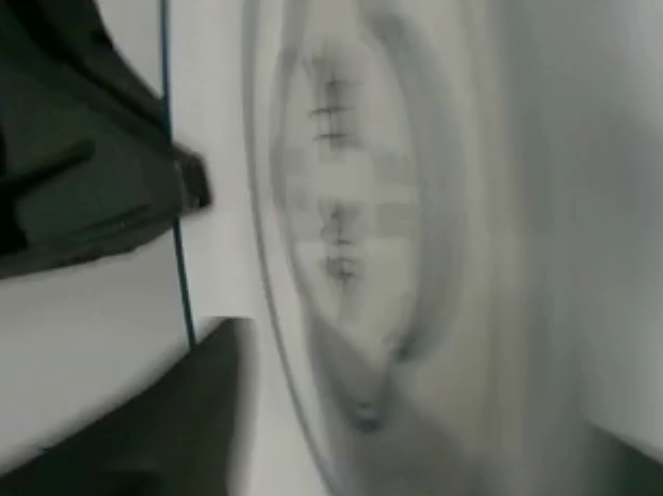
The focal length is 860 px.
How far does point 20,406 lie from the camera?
0.79m

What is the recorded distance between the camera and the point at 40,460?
88mm

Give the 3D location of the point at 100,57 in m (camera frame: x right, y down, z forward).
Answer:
(-0.066, -0.055, 0.244)

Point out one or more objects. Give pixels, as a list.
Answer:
- ringed plate (369, 235)

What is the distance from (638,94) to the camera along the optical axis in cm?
38.2

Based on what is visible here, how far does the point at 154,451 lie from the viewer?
10.0cm

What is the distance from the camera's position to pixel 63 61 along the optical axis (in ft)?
0.79

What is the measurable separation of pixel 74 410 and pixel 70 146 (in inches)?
24.85

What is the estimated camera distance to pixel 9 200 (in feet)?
0.80

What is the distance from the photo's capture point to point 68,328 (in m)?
0.78

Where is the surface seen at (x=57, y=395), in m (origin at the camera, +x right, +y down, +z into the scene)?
(-0.252, 0.135, 0.797)

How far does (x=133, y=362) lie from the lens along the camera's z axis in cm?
80.6
